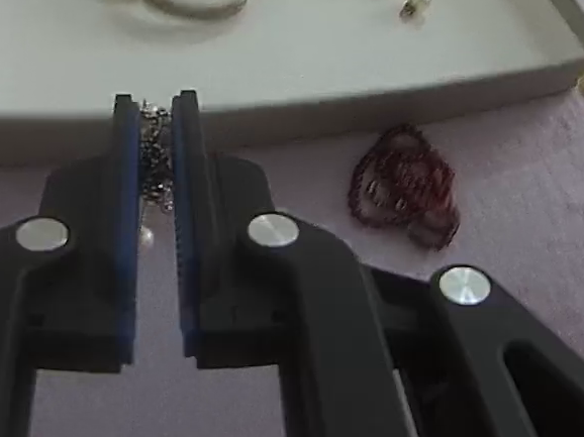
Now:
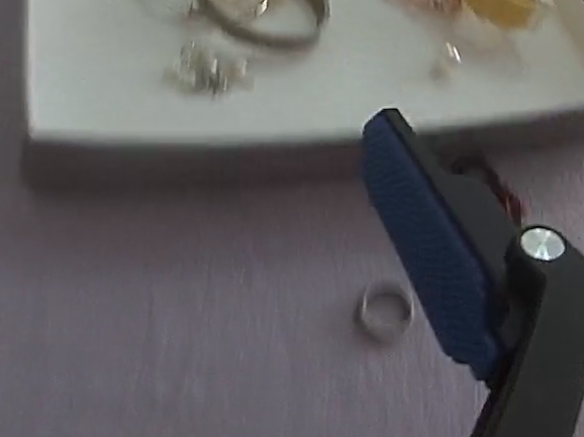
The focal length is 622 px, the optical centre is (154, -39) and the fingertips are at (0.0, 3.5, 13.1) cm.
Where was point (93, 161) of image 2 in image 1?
[13, 136]
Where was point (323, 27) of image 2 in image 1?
out of view
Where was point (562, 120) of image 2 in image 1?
[494, 85]
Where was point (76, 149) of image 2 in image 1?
out of view
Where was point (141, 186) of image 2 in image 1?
[62, 159]
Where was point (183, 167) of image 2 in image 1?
[100, 139]
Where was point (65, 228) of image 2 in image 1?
out of view
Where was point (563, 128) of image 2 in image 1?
[496, 93]
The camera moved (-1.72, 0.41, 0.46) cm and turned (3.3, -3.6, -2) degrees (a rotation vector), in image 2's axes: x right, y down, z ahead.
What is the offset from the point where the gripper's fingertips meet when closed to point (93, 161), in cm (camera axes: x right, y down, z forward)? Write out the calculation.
Match in image 1: (13, 136)
Lens distortion: too large to triangulate
Depth ≈ 19.0 cm
Right of the camera ≈ -2.0 cm
Down from the camera ≈ 6.4 cm
From the fingertips = (right, down, depth) − fingertips = (-2.0, 6.4, 19.0) − (0.0, 3.5, 13.1) = (-2.0, 2.9, 5.9) cm
Between the fingers? no
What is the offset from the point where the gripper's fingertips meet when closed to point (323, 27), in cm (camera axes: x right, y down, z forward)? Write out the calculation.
Match in image 1: out of view, so can't triangulate
Depth ≈ 28.0 cm
Right of the camera ≈ 7.8 cm
Down from the camera ≈ 3.1 cm
From the fingertips = (right, down, depth) − fingertips = (7.8, 3.1, 28.0) − (0.0, 3.5, 13.1) = (7.8, -0.4, 14.9) cm
Between the fingers? no
